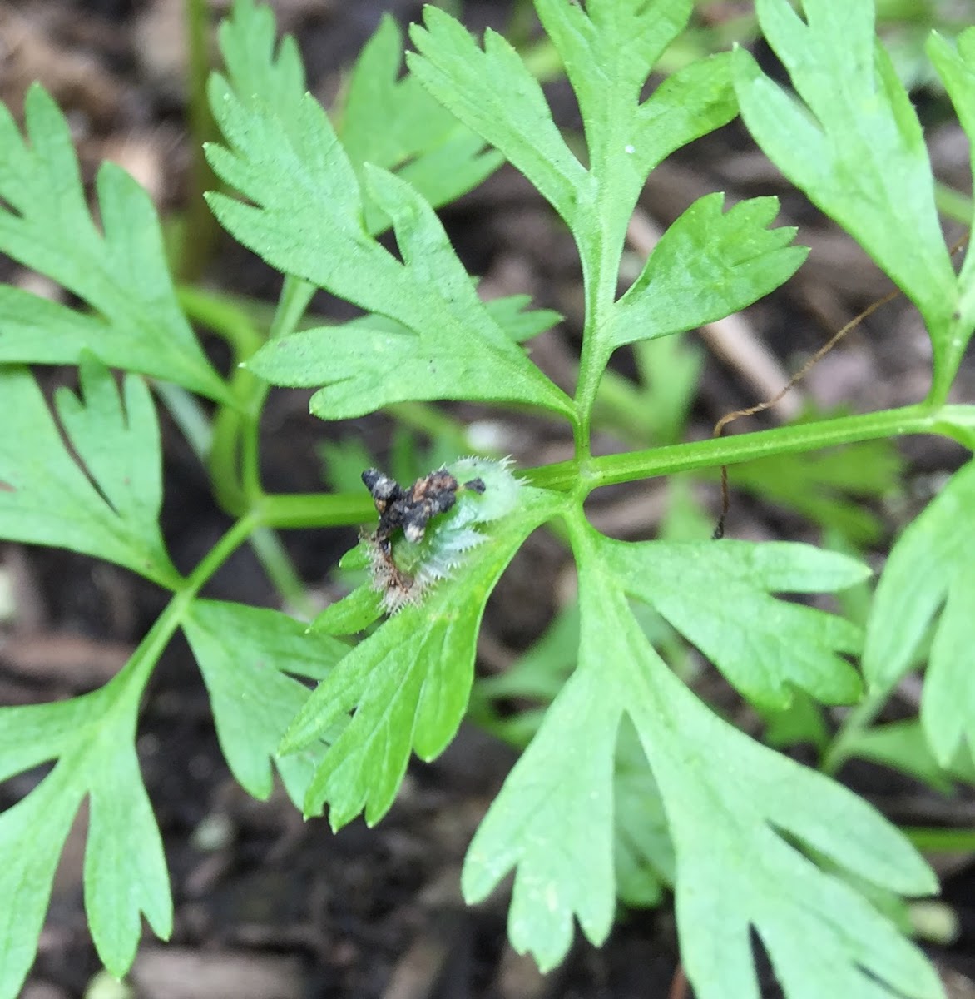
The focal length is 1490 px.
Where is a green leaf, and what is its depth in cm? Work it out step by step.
Position in the image: (360, 266)
Endpoints: (210, 81), (570, 416)
Size in the image = √((570 - 210)² + (416 - 81)²) = 492 px
Real size ≈ 3.0 cm
Depth = focal length × real size / size in the image = 1490 × 3.0 / 492 = 9.1 cm
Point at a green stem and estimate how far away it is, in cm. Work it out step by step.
Position in the image: (744, 445)
Endpoints: (531, 479), (971, 406)
Size in the image = √((971 - 531)² + (479 - 406)²) = 446 px
Real size ≈ 2.8 cm
Depth = focal length × real size / size in the image = 1490 × 2.8 / 446 = 9.4 cm
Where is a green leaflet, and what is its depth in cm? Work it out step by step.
Position in the image: (406, 678)
Endpoints: (314, 813), (538, 489)
Size in the image = √((538 - 314)² + (813 - 489)²) = 394 px
Real size ≈ 2.3 cm
Depth = focal length × real size / size in the image = 1490 × 2.3 / 394 = 8.7 cm
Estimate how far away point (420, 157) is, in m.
0.111
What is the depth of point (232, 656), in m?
0.102
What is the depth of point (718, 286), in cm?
9.2
